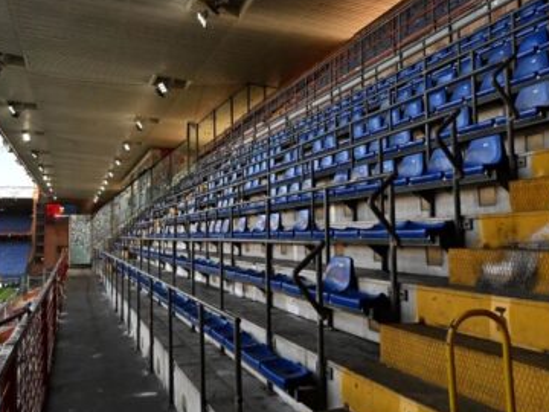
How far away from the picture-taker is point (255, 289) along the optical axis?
471 centimetres

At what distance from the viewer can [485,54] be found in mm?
4775

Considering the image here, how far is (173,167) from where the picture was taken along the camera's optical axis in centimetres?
1503

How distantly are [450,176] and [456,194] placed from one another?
1.15ft

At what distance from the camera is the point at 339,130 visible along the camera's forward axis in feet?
18.5

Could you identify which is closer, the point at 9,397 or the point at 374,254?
the point at 9,397

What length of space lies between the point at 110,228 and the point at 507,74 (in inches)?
1007

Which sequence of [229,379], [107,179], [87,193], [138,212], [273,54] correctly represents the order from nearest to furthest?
[229,379] → [273,54] → [138,212] → [107,179] → [87,193]

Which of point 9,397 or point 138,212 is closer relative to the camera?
point 9,397

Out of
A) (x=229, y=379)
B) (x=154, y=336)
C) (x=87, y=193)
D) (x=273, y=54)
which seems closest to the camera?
(x=229, y=379)

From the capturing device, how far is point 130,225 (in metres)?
16.0

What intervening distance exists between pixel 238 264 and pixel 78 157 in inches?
514

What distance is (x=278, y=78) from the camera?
9365mm

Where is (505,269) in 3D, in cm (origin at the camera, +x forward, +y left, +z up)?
(225, -105, -30)

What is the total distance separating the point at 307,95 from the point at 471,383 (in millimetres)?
7116

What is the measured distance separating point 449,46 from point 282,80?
168 inches

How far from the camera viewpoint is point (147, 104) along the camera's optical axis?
1035cm

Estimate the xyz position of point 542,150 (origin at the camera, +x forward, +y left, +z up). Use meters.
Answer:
(2.97, -1.59, 0.34)

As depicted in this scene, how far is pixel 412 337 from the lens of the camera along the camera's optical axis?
6.87 feet

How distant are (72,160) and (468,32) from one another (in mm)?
14623

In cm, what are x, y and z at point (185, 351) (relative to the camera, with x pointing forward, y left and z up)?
(387, 79, -126)

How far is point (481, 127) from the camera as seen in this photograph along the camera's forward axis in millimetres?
3406

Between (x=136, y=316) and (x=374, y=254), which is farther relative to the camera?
(x=136, y=316)
